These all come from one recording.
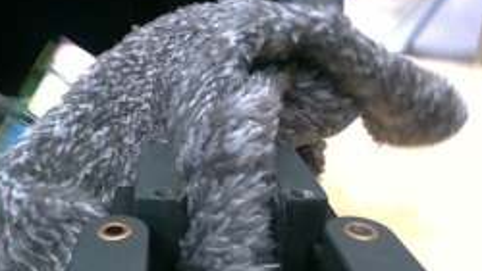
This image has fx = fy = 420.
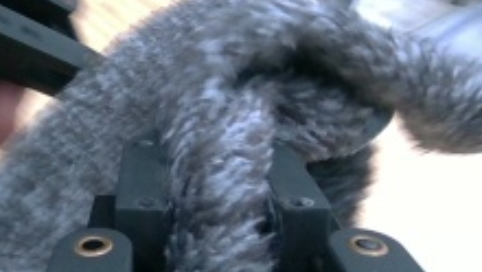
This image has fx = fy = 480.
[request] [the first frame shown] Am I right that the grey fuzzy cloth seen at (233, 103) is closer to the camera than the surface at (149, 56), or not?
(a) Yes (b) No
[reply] a
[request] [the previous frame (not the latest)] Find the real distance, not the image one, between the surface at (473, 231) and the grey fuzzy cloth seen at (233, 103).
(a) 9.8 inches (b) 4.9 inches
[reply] a
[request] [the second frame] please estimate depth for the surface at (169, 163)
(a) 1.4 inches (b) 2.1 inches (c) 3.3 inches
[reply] c
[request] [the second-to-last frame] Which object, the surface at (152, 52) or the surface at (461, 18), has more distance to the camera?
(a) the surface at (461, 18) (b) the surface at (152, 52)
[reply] a
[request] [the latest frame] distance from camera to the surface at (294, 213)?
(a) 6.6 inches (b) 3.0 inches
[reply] b
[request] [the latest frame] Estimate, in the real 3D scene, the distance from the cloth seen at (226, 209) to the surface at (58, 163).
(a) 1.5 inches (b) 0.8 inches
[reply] a
